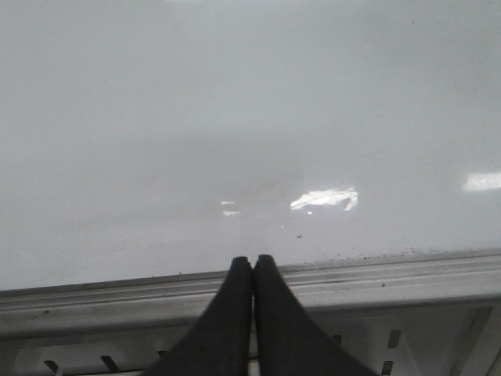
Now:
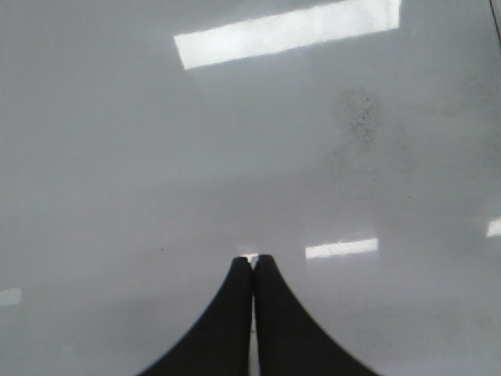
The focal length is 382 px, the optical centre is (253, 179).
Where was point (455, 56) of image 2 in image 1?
out of view
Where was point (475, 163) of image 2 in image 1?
out of view
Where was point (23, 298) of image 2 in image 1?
out of view
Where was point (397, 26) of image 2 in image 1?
out of view
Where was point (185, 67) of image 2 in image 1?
out of view
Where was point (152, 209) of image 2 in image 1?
[88, 28]
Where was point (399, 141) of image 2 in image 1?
out of view
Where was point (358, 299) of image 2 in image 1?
[338, 145]
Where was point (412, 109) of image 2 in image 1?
out of view
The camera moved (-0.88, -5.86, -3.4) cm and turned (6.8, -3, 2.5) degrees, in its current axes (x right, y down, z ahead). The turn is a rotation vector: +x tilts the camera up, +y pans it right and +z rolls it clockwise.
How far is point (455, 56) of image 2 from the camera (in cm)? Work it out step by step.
Same point in image 1: out of view, so can't triangulate
Estimated depth ≈ 20.7 cm
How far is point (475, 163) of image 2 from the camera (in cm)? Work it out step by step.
Same point in image 1: out of view, so can't triangulate
Estimated depth ≈ 20.0 cm
